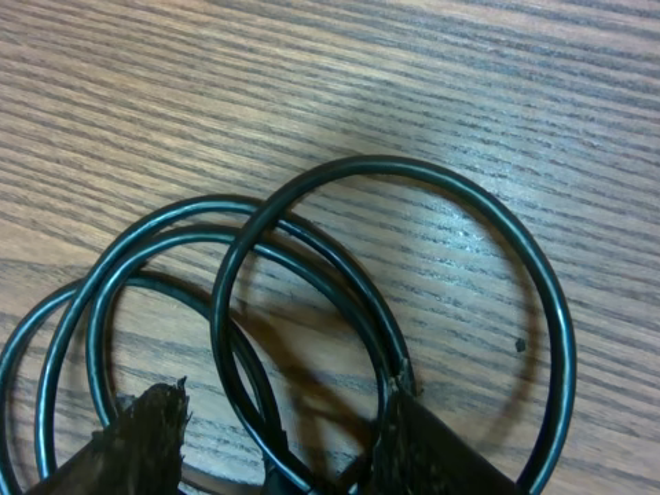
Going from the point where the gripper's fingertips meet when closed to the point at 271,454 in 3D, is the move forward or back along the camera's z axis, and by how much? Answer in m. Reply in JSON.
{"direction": "forward", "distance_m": 0.021}

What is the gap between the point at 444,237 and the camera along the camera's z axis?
12.2 centimetres

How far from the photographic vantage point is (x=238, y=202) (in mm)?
124

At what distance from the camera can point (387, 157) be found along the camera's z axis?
120mm

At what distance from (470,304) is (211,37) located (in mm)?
104

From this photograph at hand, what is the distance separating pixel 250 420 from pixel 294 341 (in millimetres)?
24

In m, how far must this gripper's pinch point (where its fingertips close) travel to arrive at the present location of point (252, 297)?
0.040

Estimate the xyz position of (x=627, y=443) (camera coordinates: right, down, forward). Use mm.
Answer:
(75, 50, 120)

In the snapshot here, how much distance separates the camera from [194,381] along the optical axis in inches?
5.08

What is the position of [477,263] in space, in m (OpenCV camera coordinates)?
(0.039, 0.004, 0.121)

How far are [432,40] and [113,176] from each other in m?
0.099

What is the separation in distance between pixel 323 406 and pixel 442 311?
0.137 feet

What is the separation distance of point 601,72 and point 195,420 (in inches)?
5.68

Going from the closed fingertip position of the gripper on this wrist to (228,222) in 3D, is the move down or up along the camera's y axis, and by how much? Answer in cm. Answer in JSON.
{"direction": "up", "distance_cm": 4.2}

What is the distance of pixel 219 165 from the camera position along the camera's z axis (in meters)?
0.126

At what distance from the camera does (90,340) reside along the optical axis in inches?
4.94

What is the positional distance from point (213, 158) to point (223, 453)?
0.283 feet

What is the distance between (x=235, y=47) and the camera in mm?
125

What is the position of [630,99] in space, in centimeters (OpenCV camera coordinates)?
(7.4, -3.7, 11.7)

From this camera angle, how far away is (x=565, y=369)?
0.373 ft

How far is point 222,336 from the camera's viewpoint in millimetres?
117

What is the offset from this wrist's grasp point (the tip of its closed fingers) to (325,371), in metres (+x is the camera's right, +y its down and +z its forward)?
(0.008, 0.000, 0.031)
